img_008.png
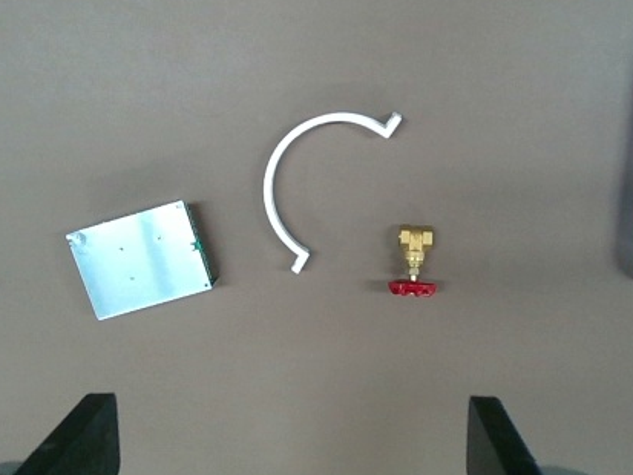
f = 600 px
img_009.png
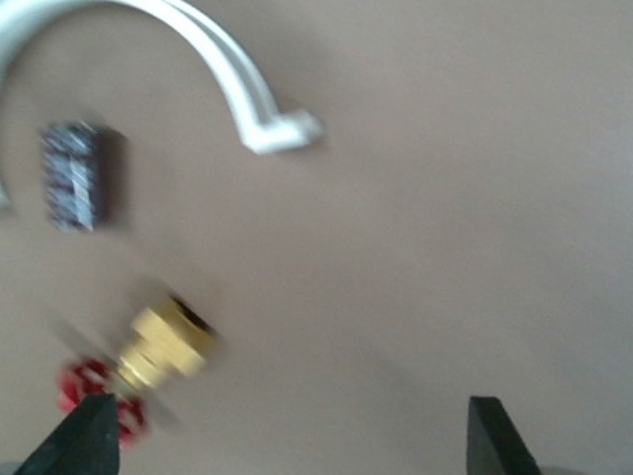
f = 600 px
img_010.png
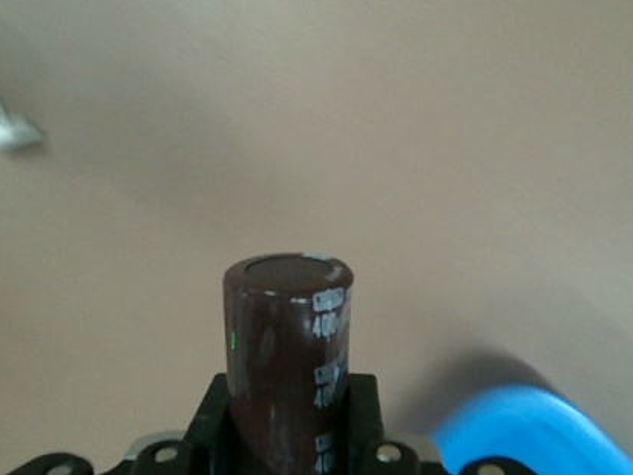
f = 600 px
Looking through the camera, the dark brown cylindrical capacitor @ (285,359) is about 13 cm away.
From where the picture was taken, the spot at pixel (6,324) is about 34 cm away.
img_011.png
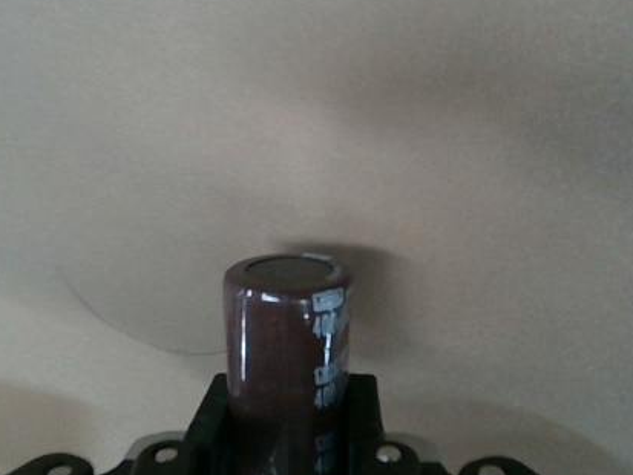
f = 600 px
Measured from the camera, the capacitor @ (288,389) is 13 cm away.
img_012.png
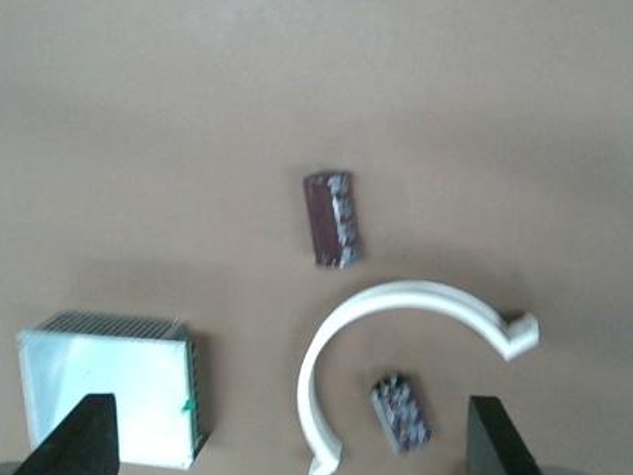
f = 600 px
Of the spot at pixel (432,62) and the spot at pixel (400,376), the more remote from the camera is the spot at pixel (400,376).
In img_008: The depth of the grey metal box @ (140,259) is 63 cm.
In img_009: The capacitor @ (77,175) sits 27 cm from the camera.
